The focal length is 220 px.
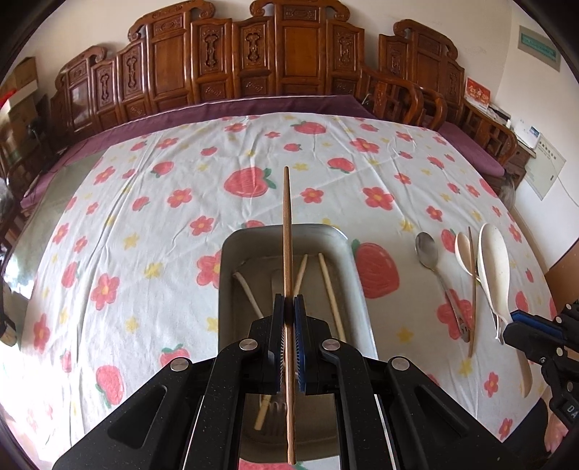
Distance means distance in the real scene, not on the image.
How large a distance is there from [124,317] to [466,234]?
52.6 centimetres

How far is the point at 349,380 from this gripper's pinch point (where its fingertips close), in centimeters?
7.3

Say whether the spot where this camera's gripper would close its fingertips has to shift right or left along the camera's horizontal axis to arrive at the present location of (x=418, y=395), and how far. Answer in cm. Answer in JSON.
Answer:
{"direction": "right", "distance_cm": 4.3}

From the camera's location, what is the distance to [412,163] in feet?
1.366

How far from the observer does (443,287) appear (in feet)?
0.785

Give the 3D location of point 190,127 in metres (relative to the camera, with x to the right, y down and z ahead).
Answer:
(-0.260, -0.313, 0.485)

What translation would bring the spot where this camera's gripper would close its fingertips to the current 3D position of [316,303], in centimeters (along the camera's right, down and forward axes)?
(2.9, 2.6, 9.7)

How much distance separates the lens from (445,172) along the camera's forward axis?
1.348 feet

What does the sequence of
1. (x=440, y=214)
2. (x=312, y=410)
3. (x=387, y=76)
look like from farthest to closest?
1. (x=387, y=76)
2. (x=440, y=214)
3. (x=312, y=410)

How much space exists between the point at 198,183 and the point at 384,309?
1.093 ft

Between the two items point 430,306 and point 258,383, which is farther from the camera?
point 430,306

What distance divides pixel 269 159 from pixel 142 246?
261 millimetres

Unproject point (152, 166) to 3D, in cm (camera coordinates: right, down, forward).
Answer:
(-28.2, -16.5, 37.7)

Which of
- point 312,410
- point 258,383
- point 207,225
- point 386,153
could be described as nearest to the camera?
point 258,383

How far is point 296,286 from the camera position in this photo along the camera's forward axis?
9.36 inches

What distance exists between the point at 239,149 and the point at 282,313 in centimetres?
38.9

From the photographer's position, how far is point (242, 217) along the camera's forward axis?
11.71 inches

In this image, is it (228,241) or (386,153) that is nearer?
(228,241)

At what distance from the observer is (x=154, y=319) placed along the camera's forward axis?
0.679 ft

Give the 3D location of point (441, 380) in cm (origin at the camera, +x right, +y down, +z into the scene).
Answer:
(17.0, 15.1, 17.1)

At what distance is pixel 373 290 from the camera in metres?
0.239

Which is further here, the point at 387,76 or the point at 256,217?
the point at 387,76

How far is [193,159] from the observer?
0.387m

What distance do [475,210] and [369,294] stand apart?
343mm

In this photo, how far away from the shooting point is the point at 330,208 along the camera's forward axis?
1.029 feet

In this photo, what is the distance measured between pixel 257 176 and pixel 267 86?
92.6 centimetres

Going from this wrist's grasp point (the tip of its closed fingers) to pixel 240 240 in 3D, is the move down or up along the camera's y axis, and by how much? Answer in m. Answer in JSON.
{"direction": "up", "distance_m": 0.041}
